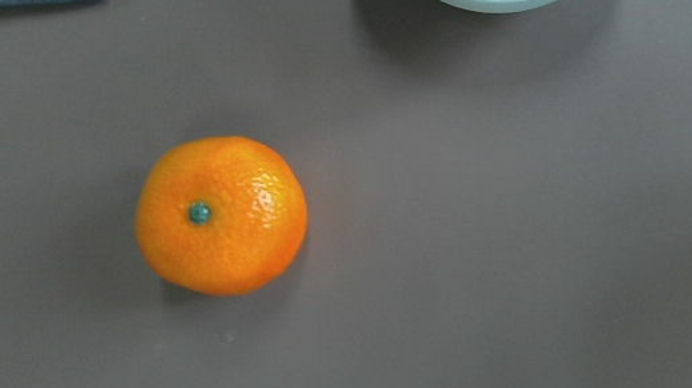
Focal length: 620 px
How wide is the orange seen at [222, 208], for grasping purposes?
a: 4.3 inches b: 2.8 inches c: 1.8 inches
Answer:
b
distance from camera to the orange seen at [222, 208]?
a: 10.0 inches b: 19.5 inches
Answer:
a
